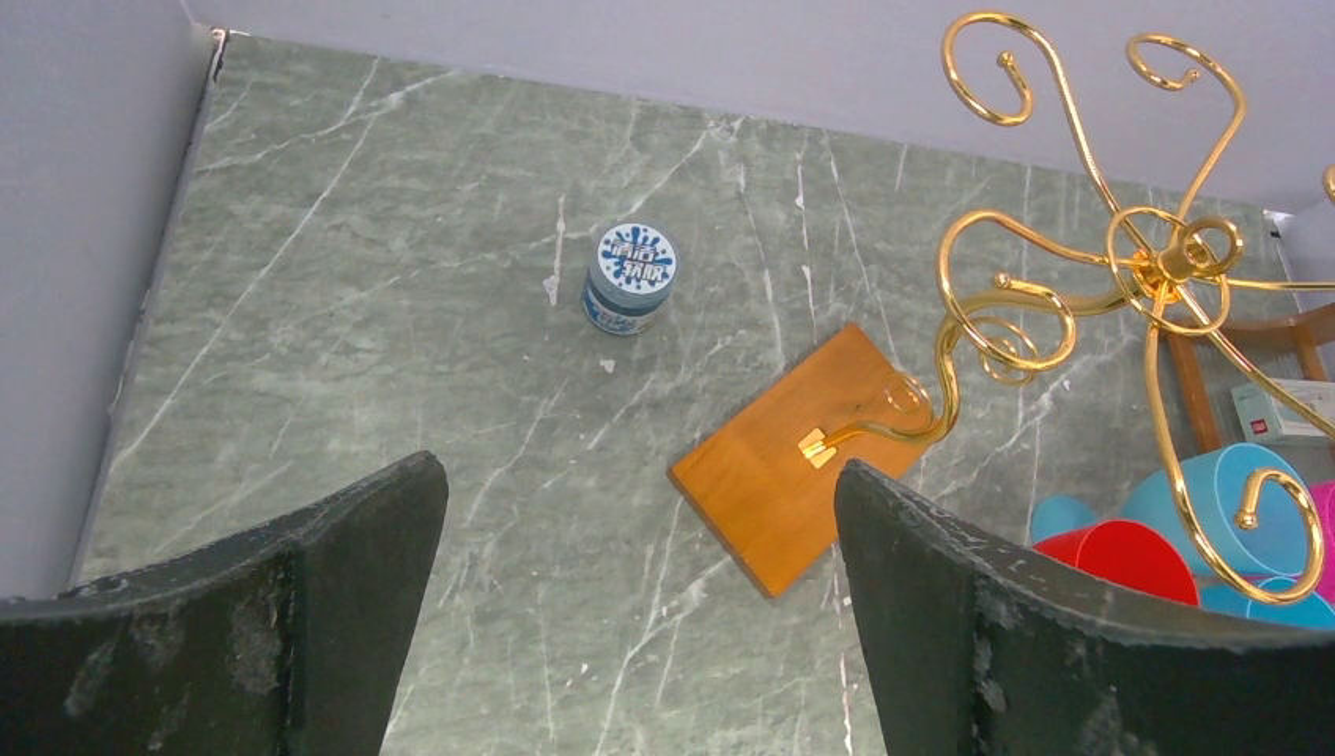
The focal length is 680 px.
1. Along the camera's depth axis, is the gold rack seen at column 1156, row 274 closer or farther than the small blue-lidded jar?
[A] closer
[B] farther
A
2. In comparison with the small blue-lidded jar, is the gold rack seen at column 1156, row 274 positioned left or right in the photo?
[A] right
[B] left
A
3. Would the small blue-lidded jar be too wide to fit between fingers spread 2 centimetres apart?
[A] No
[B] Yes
B
